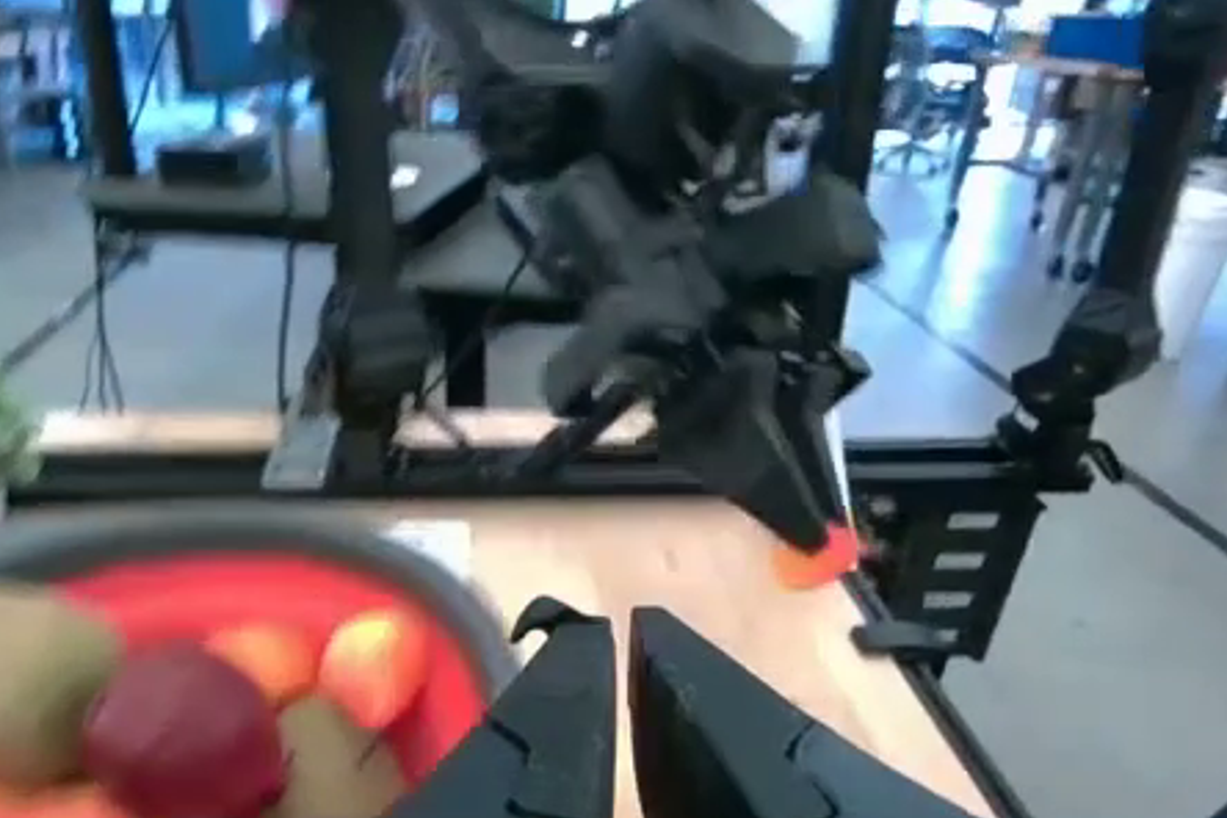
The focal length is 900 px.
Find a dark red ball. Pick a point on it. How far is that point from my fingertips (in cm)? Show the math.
Where the fingertips would meet: at (615, 639), depth ≈ 11.0 cm
Dark red ball: at (183, 736), depth ≈ 21.1 cm
Ahead = object depth - fingertip depth = 21.1 - 11.0 = 10.1 cm
Right of the fingertips ≈ -9.3 cm
Down from the fingertips ≈ 4.1 cm
Total distance = √(ahead² + right² + down²) = √(10.1² + (-9.3)² + 4.1²) = 14.3 cm
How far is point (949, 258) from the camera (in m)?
4.824
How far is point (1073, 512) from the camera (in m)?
2.624
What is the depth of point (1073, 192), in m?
4.741
